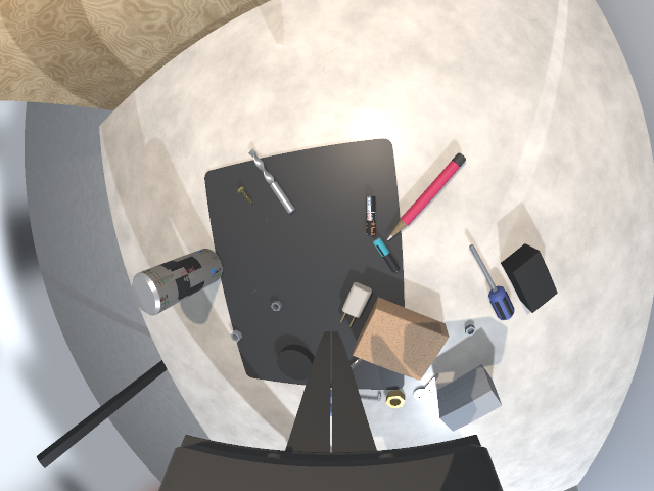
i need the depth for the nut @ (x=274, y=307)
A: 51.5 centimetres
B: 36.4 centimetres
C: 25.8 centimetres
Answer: B
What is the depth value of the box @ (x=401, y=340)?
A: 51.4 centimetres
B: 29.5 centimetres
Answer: B
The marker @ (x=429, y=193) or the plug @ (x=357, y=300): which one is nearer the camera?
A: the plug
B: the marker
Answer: B
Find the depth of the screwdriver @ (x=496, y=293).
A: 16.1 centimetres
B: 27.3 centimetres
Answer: B
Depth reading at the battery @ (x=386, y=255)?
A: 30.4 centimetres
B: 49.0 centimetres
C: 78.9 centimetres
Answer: A
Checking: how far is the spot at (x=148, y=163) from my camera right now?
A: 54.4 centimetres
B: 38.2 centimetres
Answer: B
